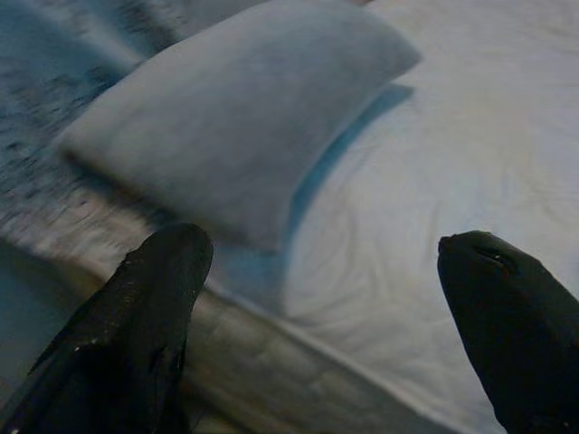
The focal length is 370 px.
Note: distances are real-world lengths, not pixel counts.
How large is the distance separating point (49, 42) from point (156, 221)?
20.4cm

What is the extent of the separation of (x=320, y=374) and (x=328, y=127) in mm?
226

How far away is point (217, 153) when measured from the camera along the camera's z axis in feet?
0.932

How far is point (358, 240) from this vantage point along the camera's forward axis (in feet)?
1.180

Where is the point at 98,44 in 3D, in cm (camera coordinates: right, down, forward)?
(-20.7, -18.4, 38.9)

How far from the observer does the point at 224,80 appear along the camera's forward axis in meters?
0.299

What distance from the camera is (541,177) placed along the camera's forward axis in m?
0.402

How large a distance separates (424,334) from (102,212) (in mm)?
303

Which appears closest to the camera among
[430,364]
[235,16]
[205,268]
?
[205,268]

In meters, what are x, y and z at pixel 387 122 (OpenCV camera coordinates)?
(0.122, -0.127, 0.489)

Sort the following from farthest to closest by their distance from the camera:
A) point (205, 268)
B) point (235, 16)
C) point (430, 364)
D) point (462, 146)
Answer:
point (462, 146)
point (235, 16)
point (430, 364)
point (205, 268)

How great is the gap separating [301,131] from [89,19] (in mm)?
258

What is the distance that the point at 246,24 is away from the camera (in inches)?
13.55

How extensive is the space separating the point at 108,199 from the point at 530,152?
0.459 m

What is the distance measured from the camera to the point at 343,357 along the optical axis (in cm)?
31.7

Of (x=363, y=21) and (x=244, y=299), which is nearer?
(x=244, y=299)

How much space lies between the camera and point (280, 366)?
1.093 ft

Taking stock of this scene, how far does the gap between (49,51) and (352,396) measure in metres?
0.425

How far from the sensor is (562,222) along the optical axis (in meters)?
0.359

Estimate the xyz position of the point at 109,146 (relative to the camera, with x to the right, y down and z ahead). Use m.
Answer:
(-0.152, -0.060, 0.303)

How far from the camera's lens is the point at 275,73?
0.321 metres

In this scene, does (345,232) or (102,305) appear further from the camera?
(345,232)

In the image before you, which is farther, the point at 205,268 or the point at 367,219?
the point at 367,219
